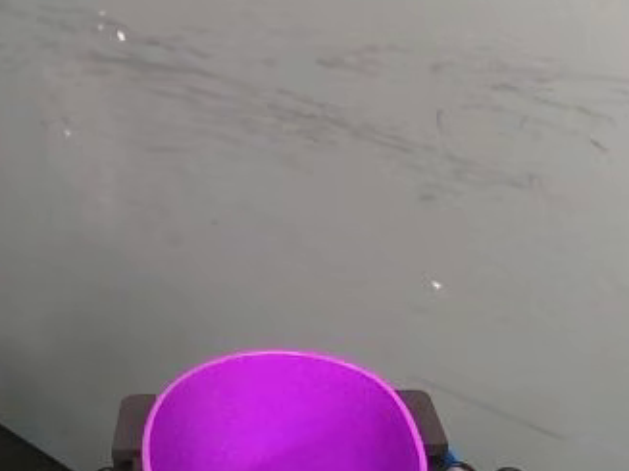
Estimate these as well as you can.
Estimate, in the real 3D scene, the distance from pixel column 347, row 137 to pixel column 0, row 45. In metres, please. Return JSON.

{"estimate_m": 0.423}

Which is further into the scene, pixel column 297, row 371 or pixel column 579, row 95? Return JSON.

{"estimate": "pixel column 579, row 95"}

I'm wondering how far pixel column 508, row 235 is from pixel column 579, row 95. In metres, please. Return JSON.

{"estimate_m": 0.110}

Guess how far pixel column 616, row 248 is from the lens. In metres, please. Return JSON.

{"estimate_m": 0.507}

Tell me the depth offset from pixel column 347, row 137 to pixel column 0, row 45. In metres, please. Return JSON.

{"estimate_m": 0.185}

